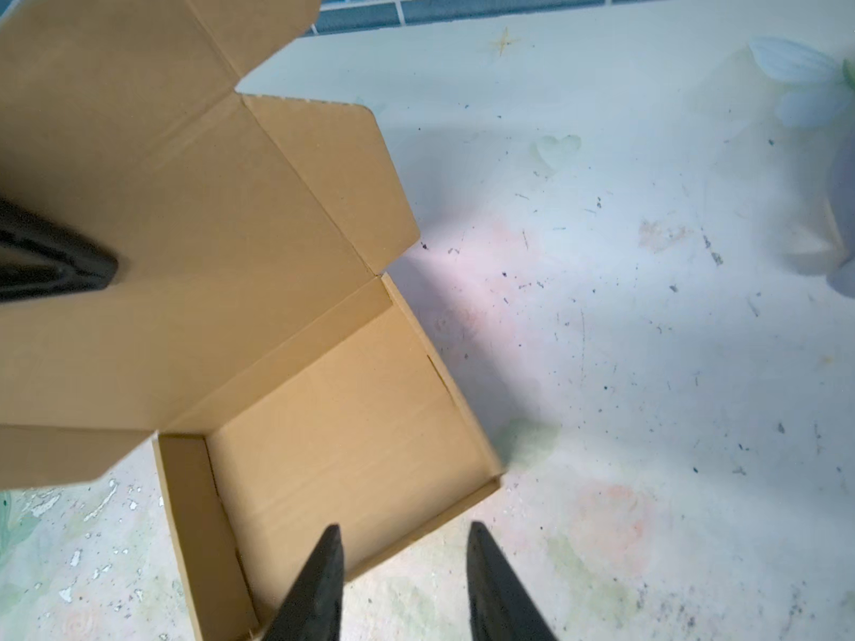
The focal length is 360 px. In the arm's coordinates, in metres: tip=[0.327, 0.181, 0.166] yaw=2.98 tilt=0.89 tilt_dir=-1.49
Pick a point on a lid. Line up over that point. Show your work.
Lid: pixel (127, 222)
Spot straight below the gripper: (465, 513)
Gap right in the picture ≈ -0.094 m
Gap up in the picture ≈ 0.098 m
Picture right, in the arm's axes = (cos(yaw), sin(yaw)) = (cos(2.98), sin(2.98)) = (-0.987, 0.161)
Picture up, in the arm's axes = (-sin(yaw), cos(yaw)) = (-0.161, -0.987)
Move = gap right × picture right + gap up × picture up = -0.094 × (-0.987, 0.161) + 0.098 × (-0.161, -0.987) = (0.077, -0.112) m
Target = tip + move = (0.327, 0.181) + (0.077, -0.112) = (0.404, 0.069) m
Length of the move = √(0.077² + (-0.112)²) = 0.136 m
Lined up to begin with (within 0.02 m)? 0.136 ≥ 0.02, so no
